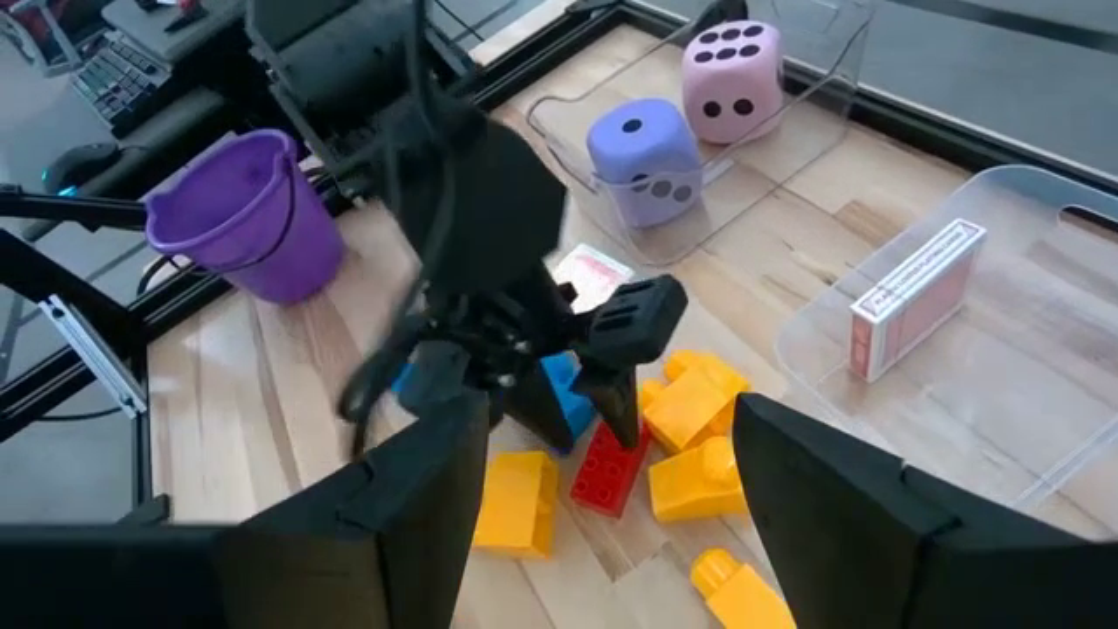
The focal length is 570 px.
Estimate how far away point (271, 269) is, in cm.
56.4
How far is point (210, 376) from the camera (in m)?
0.605
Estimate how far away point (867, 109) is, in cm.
48.8
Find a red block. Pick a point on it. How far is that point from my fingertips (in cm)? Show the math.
Where the fingertips would meet: at (615, 413), depth ~ 10.9 cm
Red block: at (607, 470), depth ~ 37.5 cm
Forward = object depth - fingertip depth = 37.5 - 10.9 = 26.6 cm
Right of the fingertips ~ 2.1 cm
Down from the fingertips ~ 8.4 cm
Total distance = sqrt(forward**2 + right**2 + down**2) = sqrt(26.6**2 + 2.1**2 + 8.4**2) = 28.0 cm
